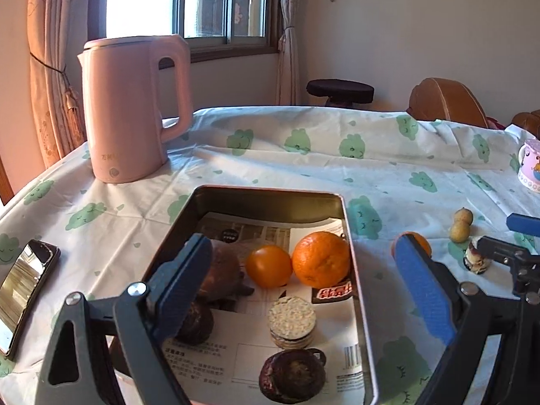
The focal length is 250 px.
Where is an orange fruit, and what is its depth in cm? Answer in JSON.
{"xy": [322, 257], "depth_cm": 17.8}
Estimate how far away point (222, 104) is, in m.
1.648
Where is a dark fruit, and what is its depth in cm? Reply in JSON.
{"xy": [292, 376], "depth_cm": 9.9}
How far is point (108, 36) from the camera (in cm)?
77.5
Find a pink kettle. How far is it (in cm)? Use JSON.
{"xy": [127, 134], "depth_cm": 29.9}
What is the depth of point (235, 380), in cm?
11.7
